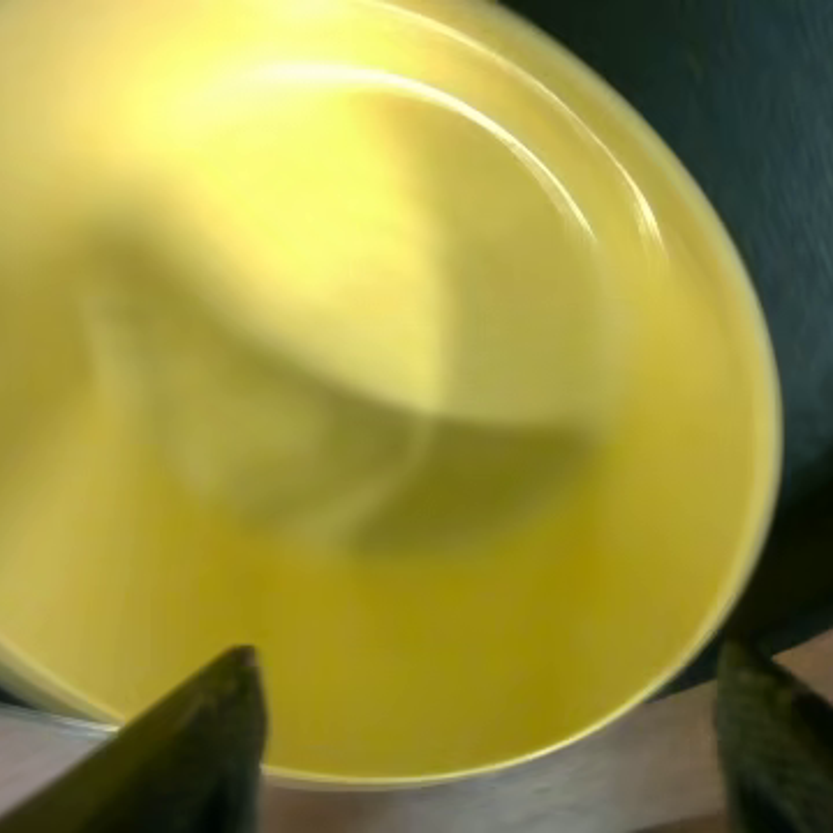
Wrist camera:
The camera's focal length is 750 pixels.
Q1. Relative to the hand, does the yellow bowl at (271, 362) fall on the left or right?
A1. left

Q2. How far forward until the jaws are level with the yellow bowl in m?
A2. 0.052

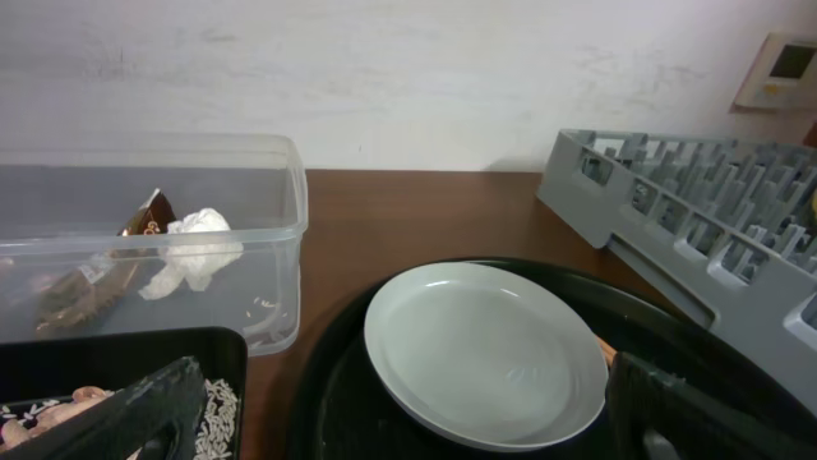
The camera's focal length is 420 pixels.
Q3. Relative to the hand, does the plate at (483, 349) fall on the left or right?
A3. right

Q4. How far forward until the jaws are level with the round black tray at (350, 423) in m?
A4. 0.116

